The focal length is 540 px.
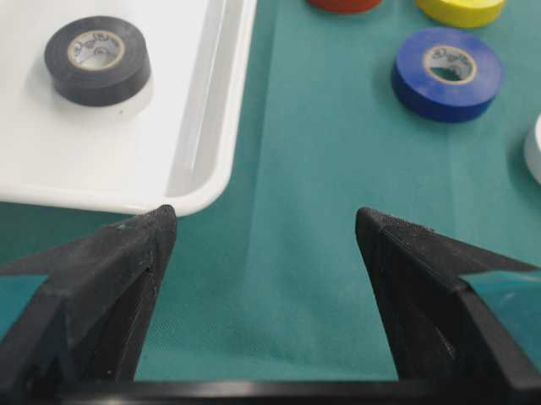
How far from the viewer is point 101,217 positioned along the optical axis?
0.318m

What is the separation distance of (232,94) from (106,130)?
0.091 meters

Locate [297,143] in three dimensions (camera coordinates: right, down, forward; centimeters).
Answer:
(2.4, -3.6, 35.4)

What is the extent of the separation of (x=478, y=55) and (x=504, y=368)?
1.110 feet

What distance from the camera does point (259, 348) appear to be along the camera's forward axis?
11.17 inches

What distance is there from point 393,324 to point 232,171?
21.7 centimetres

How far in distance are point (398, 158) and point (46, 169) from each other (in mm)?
223

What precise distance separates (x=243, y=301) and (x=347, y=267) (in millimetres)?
63

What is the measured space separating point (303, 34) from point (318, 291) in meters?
0.205

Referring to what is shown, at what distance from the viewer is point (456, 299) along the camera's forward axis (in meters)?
0.095

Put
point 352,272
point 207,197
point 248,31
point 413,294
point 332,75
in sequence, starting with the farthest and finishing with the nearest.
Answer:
point 332,75
point 248,31
point 352,272
point 207,197
point 413,294

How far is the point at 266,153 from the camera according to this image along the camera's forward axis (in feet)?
1.141

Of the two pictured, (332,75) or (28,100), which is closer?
(28,100)

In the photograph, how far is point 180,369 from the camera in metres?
0.276

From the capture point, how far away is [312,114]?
0.366 m

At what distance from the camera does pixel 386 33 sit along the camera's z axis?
41.1 centimetres

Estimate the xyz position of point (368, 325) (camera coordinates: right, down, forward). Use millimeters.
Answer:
(58, 69, 293)

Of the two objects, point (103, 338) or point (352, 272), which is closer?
point (103, 338)

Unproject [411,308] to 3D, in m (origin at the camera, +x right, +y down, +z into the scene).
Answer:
(0.037, 0.027, 0.133)

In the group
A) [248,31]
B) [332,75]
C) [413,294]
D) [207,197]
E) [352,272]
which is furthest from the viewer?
[332,75]

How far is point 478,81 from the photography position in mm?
366

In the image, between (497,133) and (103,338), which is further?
(497,133)

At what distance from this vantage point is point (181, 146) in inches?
13.55
